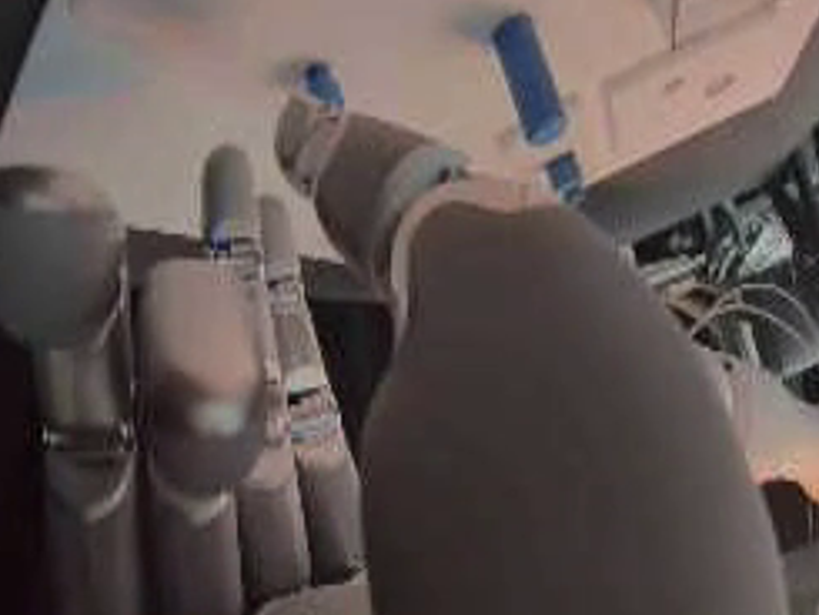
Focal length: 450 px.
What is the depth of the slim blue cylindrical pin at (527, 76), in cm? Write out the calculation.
Actual span ≈ 4.2 cm
Edges: (507, 16), (551, 143)
Span in pixels = √((551 - 507)² + (143 - 16)²) = 134 px
Distance = focal length × actual span / span in pixels = 450 × 4.2 / 134 = 14.1 cm
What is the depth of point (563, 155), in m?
0.28
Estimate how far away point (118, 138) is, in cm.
14.9
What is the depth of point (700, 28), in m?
0.16
